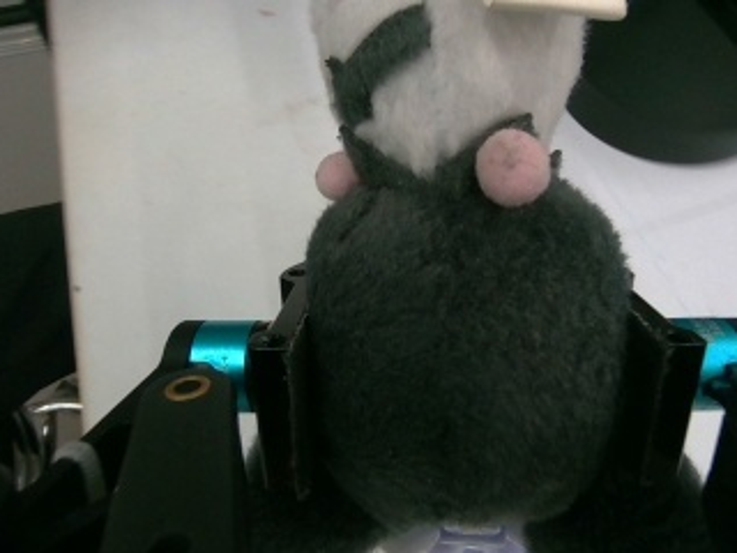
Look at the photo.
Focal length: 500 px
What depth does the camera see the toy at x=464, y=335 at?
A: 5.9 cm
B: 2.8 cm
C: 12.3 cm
A: 5.9 cm
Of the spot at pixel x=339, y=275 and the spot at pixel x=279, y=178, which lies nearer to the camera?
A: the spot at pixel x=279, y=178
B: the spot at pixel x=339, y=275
B: the spot at pixel x=339, y=275
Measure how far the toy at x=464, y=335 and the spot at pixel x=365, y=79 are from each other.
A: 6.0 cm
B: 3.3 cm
B: 3.3 cm
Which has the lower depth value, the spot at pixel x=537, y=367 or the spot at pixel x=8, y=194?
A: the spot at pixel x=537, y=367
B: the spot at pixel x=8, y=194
A: the spot at pixel x=537, y=367
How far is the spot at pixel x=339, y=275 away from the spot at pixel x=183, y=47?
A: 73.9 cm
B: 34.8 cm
B: 34.8 cm
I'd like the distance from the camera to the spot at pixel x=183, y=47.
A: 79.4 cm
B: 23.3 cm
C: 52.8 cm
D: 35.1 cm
D: 35.1 cm
